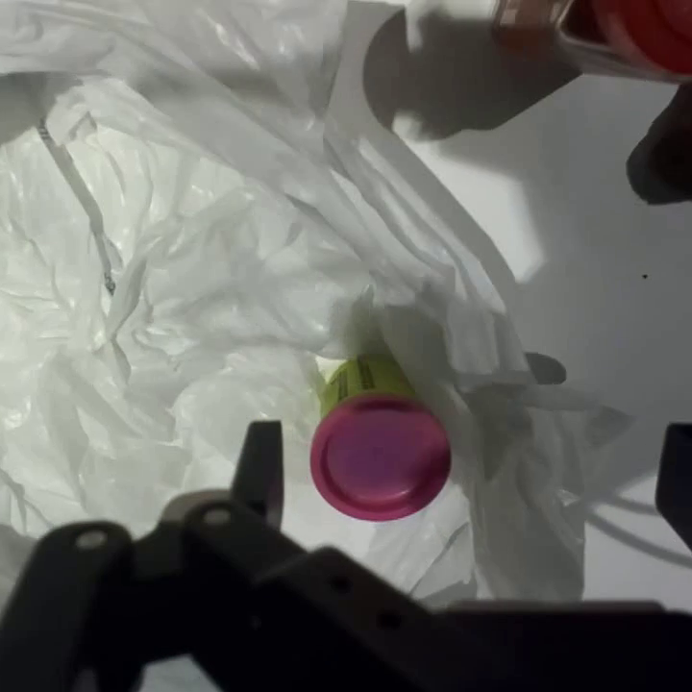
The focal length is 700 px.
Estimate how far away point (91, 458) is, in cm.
29.5
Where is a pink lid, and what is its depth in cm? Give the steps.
Pixel: (382, 459)
Endpoints: (311, 457), (450, 457)
Apparent size = 450 - 311 = 139 px
True size ≈ 4.9 cm
Depth = focal length × true size / apparent size = 700 × 4.9 / 139 = 24.7 cm
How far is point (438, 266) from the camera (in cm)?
21.7
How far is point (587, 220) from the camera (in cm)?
27.5
